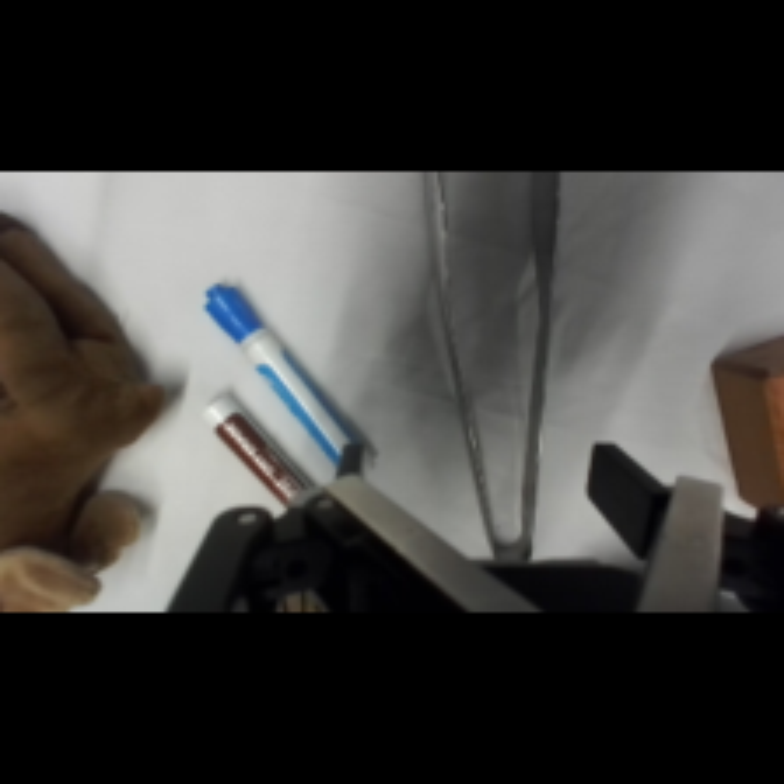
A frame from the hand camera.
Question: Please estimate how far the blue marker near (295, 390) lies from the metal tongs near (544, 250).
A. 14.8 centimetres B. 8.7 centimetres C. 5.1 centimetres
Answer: A

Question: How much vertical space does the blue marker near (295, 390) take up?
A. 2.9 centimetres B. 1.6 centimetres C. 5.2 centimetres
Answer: B

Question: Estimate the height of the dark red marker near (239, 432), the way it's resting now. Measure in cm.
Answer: 1.6 centimetres

